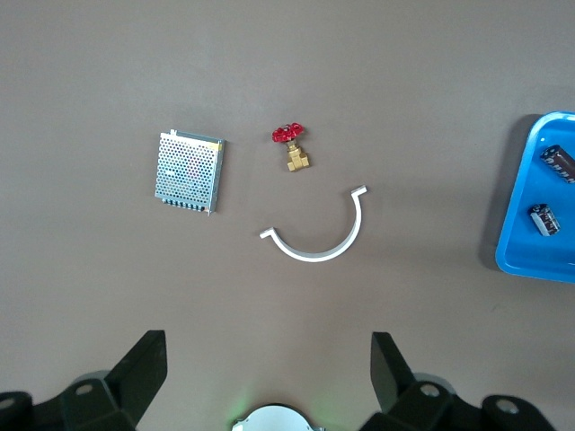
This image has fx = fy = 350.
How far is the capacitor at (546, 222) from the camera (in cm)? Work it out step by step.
Real size: about 5.4 cm
Edges: (535, 204), (553, 233)
Size in the image = sqrt((553 - 535)^2 + (233 - 204)^2) = 34 px
Distance = focal length * real size / size in the image = 350 * 5.4 / 34 = 55.6 cm
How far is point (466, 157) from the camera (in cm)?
57.1
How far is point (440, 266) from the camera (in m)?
0.62
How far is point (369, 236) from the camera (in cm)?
61.6
